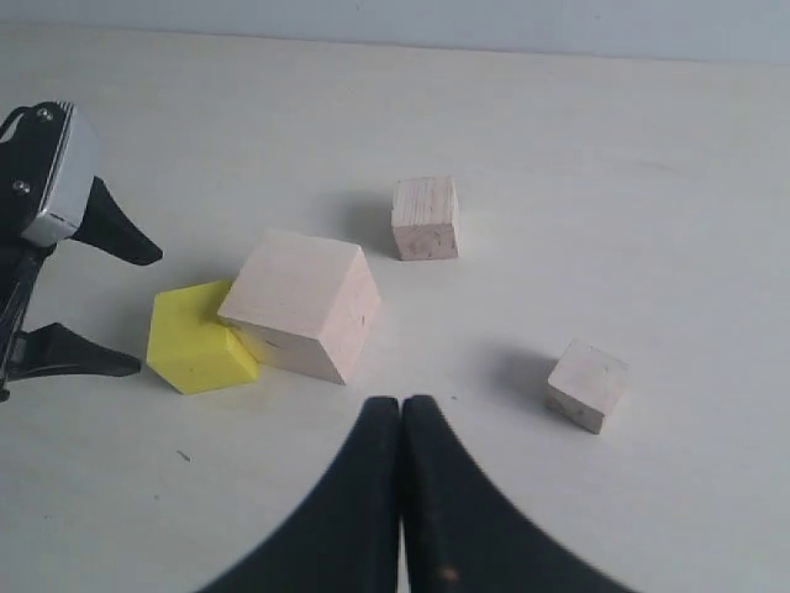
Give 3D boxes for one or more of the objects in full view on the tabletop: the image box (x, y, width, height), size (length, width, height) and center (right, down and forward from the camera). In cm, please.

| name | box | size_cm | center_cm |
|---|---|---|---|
| small pale wooden block | [546, 340, 82, 94] | [4.3, 4.1, 4.1] | [12.7, 6.3, 40.8] |
| small pale wooden block | [220, 231, 161, 153] | [8.2, 8.0, 8.0] | [-6.5, 1.2, 45.9] |
| yellow block | [147, 280, 111, 114] | [6.5, 6.3, 6.0] | [-14.3, 3.5, 47.4] |
| small pale wooden block | [391, 177, 68, 84] | [5.2, 4.9, 4.9] | [2.9, -6.1, 50.3] |

